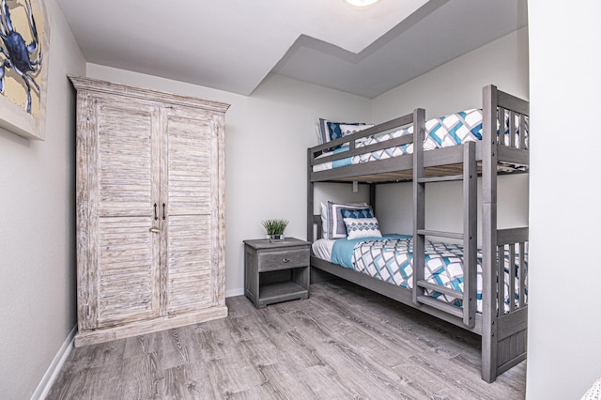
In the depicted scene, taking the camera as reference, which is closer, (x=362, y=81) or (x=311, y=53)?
(x=311, y=53)

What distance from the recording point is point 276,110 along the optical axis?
10.9 feet

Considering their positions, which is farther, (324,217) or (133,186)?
(324,217)

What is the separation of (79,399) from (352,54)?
343 cm

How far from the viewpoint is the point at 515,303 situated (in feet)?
5.59

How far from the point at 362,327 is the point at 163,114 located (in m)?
2.43

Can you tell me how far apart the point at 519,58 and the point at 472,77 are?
0.43 meters

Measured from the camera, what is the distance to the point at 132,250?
2145 mm

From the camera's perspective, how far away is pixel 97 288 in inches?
79.4

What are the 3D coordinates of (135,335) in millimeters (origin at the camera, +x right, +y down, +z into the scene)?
(-1295, 1066, 2123)

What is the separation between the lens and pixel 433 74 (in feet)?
10.5

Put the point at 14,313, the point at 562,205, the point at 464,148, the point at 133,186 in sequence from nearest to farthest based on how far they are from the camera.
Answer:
the point at 562,205 → the point at 14,313 → the point at 464,148 → the point at 133,186

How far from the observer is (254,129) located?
3.18m

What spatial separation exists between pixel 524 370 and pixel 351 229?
185 cm

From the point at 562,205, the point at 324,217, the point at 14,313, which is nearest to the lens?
the point at 562,205

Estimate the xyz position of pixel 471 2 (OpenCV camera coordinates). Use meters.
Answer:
(1.32, -1.52, 2.08)

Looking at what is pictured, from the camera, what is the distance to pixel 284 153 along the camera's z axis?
11.1 ft

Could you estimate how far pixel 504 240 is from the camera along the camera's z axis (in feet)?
5.41

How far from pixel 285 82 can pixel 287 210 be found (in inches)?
63.8

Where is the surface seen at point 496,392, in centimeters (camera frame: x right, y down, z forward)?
(106, 104, 146)

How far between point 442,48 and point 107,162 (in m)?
3.25

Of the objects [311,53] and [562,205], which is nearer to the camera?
[562,205]

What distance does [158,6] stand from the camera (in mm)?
1716
